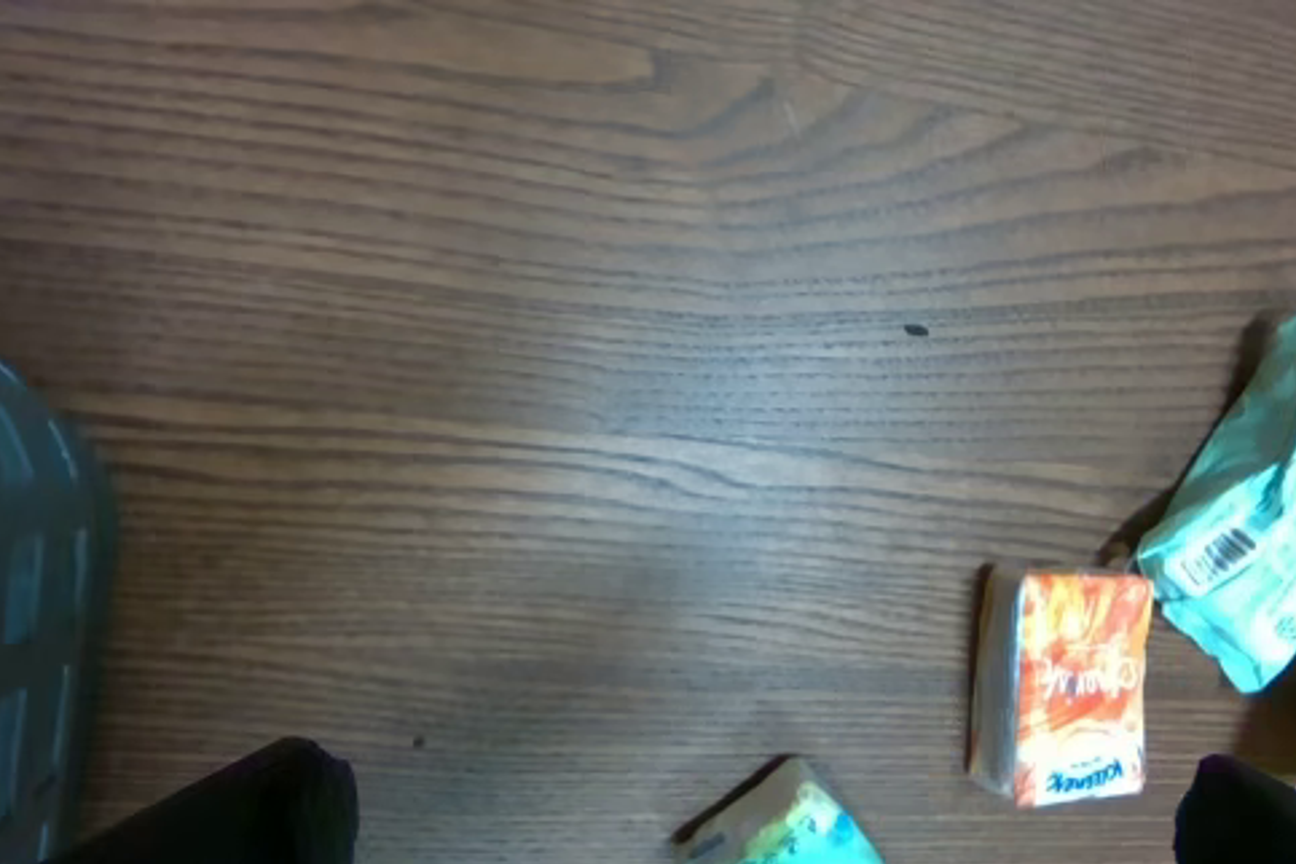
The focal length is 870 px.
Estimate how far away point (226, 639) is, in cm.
24.6
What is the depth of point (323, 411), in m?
0.252
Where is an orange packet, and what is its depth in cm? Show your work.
Position in the image: (1058, 680)
Edge pixels: (1055, 804), (1063, 574)
Span in the image = √((1063 - 1055)² + (804 - 574)²) = 230 px
Actual span ≈ 7.4 cm
Distance from the camera = focal length · actual span / span in the image = 870 · 7.4 / 230 = 28.0 cm
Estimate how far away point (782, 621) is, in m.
0.284
